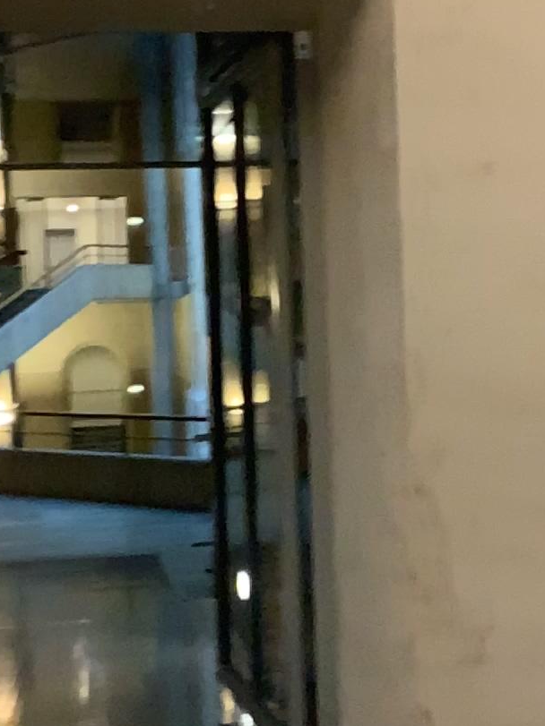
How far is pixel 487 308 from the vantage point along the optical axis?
4180 mm

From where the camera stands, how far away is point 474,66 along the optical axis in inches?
163

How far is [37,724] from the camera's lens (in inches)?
191

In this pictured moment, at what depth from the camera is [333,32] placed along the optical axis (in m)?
4.45

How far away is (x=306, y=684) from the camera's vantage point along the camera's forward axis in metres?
4.82

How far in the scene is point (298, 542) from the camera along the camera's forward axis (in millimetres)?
4822

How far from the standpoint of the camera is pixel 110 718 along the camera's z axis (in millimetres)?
4905

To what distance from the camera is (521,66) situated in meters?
4.19

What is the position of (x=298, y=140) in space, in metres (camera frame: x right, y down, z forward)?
(0.09, -0.73, 4.66)

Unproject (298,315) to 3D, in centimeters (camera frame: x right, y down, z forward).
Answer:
(9, -16, 468)

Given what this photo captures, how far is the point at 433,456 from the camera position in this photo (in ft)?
13.7
